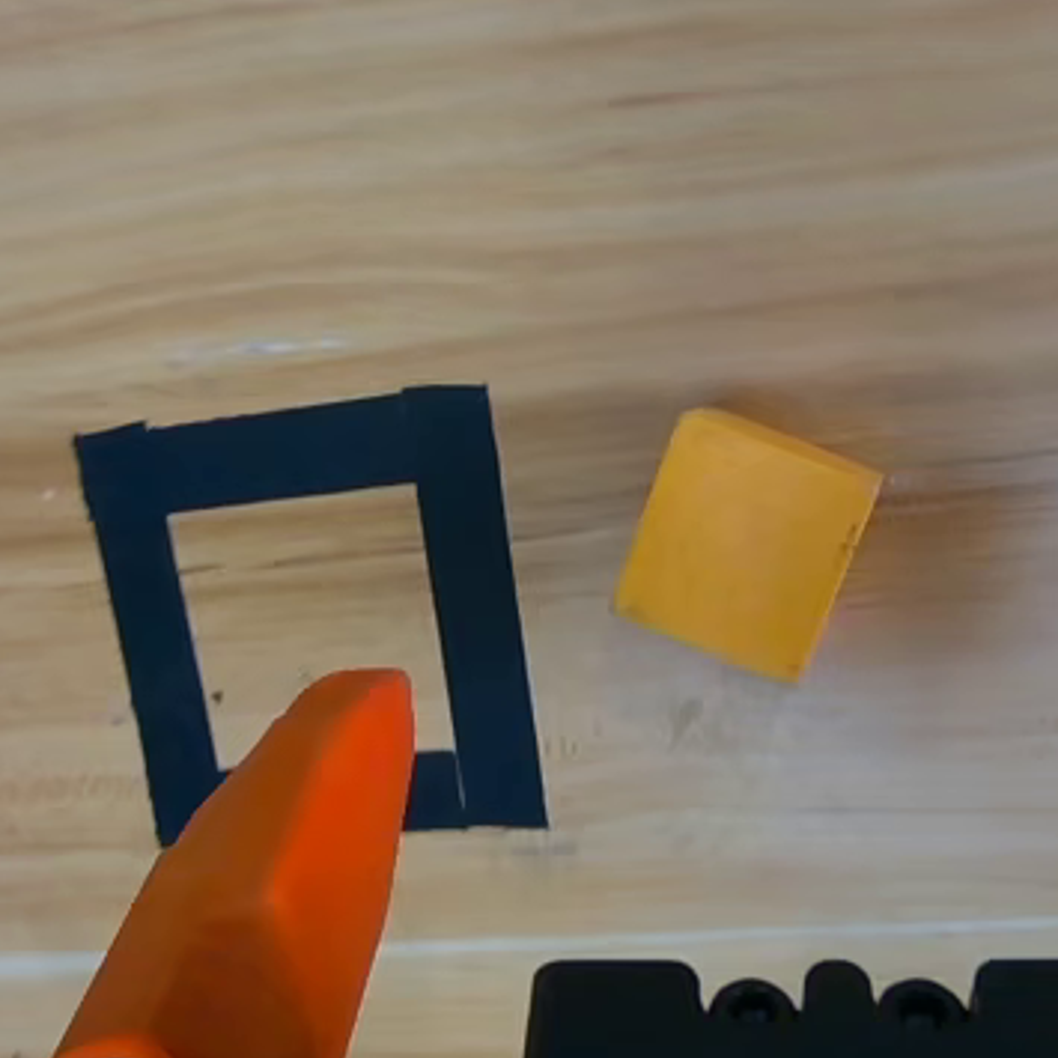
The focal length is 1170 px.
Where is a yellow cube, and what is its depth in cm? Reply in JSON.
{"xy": [752, 526], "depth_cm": 21.3}
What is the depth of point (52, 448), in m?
0.27
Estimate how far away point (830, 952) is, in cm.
27.0
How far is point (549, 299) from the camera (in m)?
0.25
